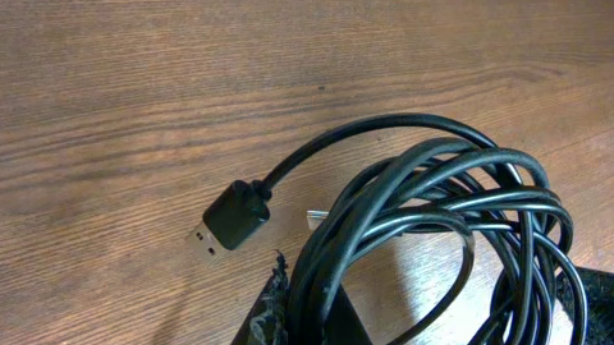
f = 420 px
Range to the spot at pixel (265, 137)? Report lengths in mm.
Around 268 millimeters.

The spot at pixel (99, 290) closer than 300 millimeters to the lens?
Yes.

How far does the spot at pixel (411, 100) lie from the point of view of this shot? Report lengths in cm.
Maybe 33.2 centimeters.

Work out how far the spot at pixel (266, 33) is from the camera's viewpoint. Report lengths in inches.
I'd estimate 11.0 inches.

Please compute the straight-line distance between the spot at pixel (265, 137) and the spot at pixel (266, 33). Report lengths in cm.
Approximately 7.3 centimeters.

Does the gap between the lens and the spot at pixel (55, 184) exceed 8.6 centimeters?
Yes.

